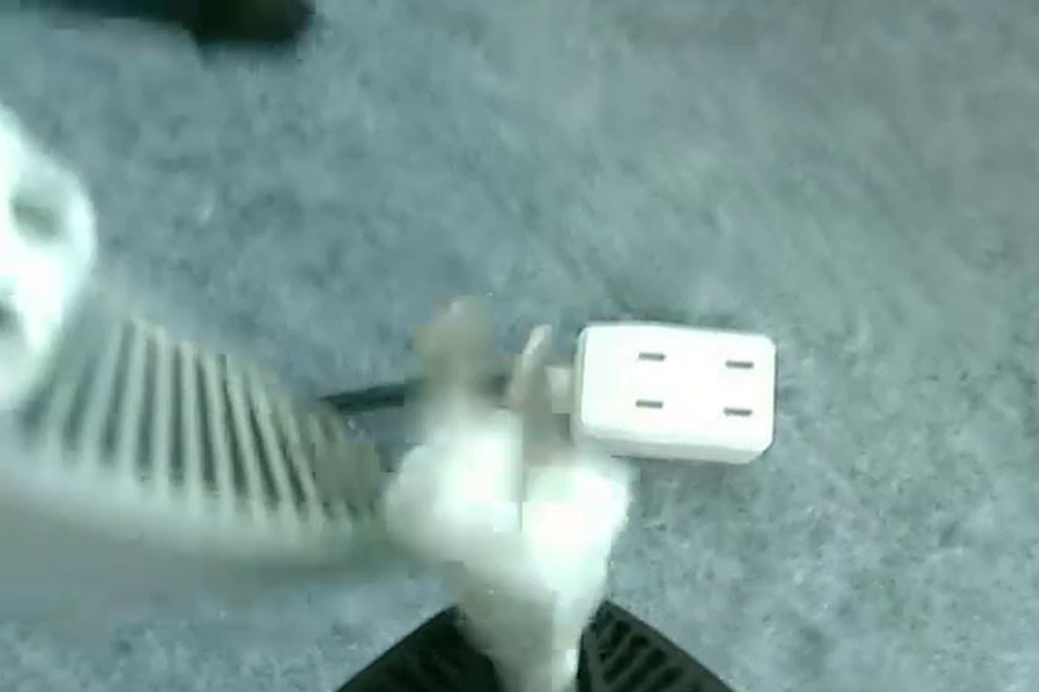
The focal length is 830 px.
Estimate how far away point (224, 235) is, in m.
0.208
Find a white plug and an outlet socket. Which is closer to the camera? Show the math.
White plug: pixel (517, 510), depth ~ 10.2 cm
Outlet socket: pixel (676, 393), depth ~ 19.8 cm
Comparison: 10.2 < 19.8
Closer to the camera: white plug
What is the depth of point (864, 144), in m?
0.242
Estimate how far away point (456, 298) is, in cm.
21.3
